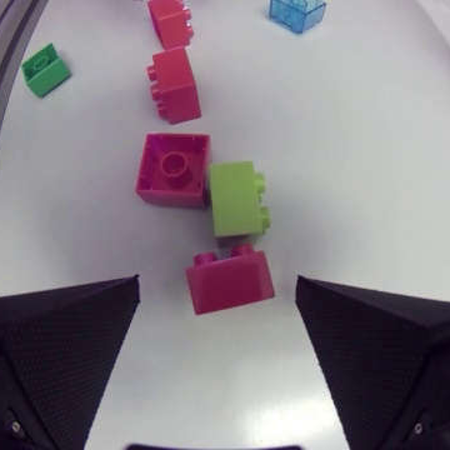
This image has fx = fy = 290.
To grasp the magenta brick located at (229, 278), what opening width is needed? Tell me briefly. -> Maybe 2.0 cm.
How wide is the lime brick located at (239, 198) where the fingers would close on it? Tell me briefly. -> Close to 2.1 cm.
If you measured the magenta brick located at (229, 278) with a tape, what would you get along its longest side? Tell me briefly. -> Somewhere around 3.2 cm.
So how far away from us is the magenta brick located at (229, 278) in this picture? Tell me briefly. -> Maybe 10.8 cm.
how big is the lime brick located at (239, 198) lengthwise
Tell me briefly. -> close to 3.2 cm
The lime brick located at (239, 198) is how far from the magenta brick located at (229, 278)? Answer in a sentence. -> It comes to 3.3 cm.
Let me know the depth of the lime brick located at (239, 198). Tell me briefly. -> 11.7 cm, roughly.
